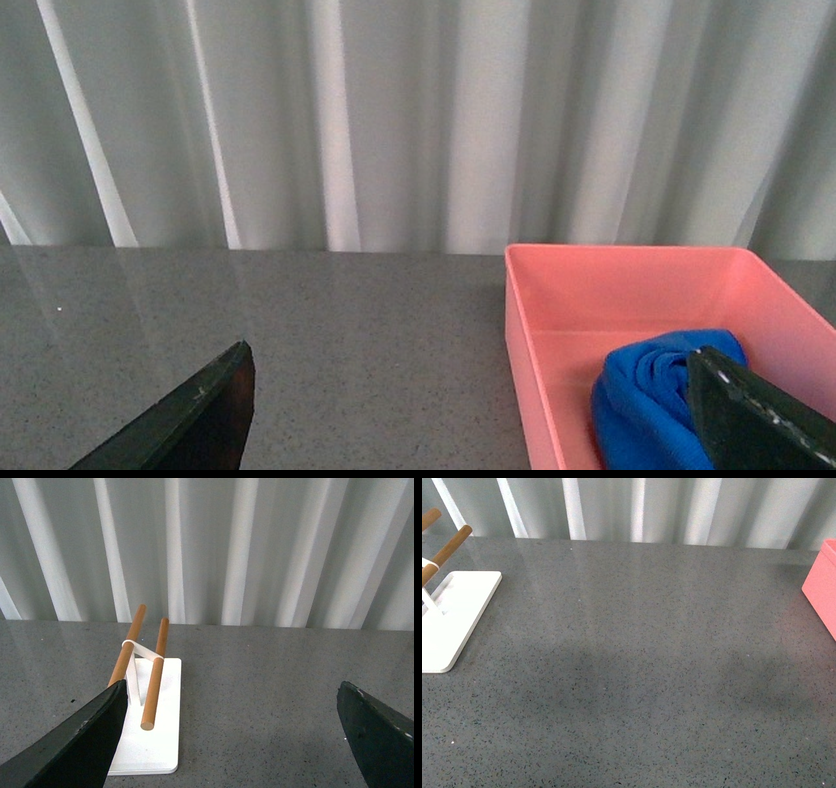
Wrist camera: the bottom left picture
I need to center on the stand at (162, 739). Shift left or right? left
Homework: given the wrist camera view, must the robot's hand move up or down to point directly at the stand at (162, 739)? down
